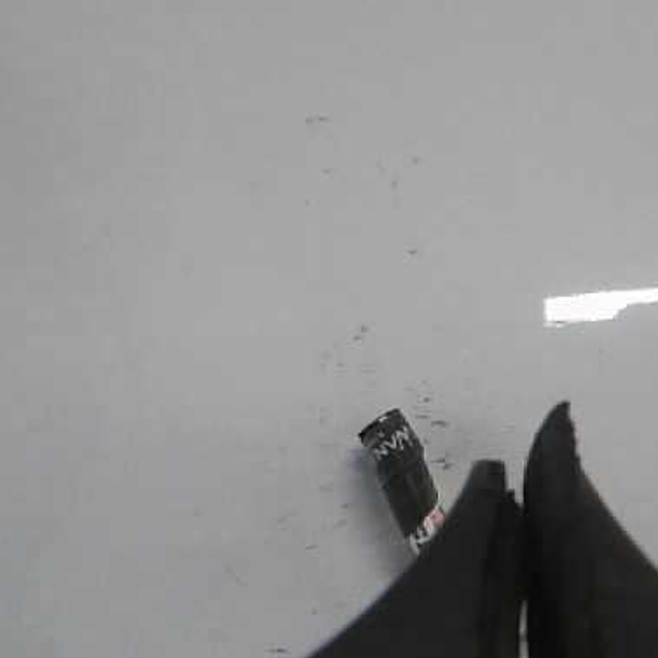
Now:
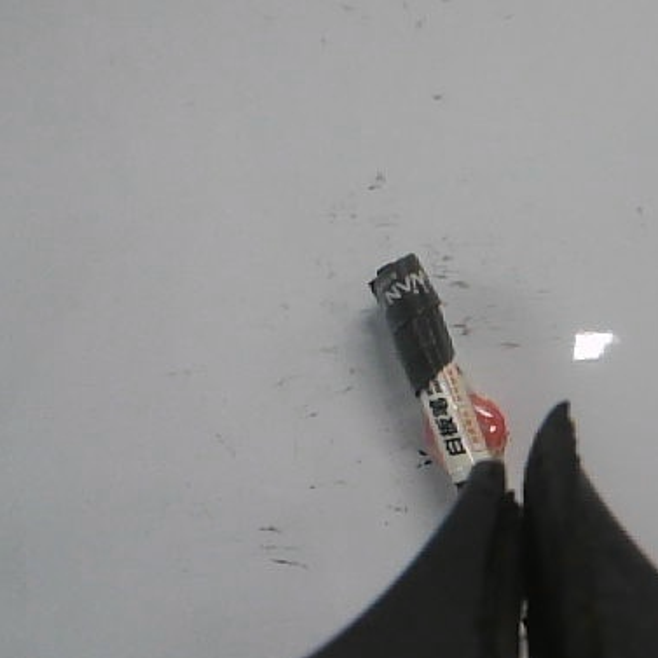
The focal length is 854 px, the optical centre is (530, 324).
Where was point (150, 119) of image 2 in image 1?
[149, 282]
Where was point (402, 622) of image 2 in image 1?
on the gripper
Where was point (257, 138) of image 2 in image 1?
[249, 296]
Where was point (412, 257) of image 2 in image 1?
[397, 412]
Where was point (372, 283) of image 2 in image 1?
[361, 435]
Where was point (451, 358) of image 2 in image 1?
[434, 502]
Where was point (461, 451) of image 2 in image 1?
hidden
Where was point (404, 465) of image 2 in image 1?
hidden
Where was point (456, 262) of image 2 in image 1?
[436, 403]
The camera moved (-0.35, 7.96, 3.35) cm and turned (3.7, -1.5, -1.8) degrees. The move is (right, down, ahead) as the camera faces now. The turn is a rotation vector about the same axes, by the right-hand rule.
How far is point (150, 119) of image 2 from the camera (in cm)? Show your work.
Match in image 1: (149, 282)
Lens distortion: small
With the camera's turn undone = (149, 282) rotated by (-3.7, 1.5, 1.8) degrees = (177, 326)
Disparity in y = 326 - 119 = 207 px
Pixels from centre = 326 - 324 = 2 px
Depth = (focal length * move down - pixels from centre * move ahead) / disparity = (854 * 7.96 - 2 * 3.35) / 207 = (6797.84 - 6.7) / 207 = 6791.14 / 207 = 32.8 cm
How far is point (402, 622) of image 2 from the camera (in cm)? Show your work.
Match in image 1: it moves with the camera, so can't triangulate
Estimated depth ≈ 7.9 cm
